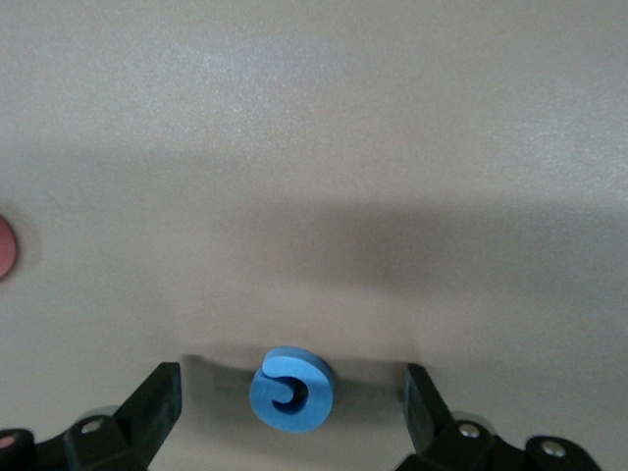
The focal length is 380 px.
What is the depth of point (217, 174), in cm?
13.7
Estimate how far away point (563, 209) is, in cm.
13.0
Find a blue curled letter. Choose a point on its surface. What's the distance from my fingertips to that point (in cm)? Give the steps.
Where the fingertips would meet: at (293, 383), depth ≈ 16.4 cm
Blue curled letter: at (290, 389), depth ≈ 14.6 cm
Forward = object depth − fingertip depth = 14.6 − 16.4 = -1.8 cm
Right of the fingertips ≈ 0.0 cm
Down from the fingertips ≈ -0.5 cm
Distance = √(forward² + right² + down²) = √((-1.8)² + 0.0² + (-0.5)²) = 1.9 cm
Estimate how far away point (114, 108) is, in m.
0.14
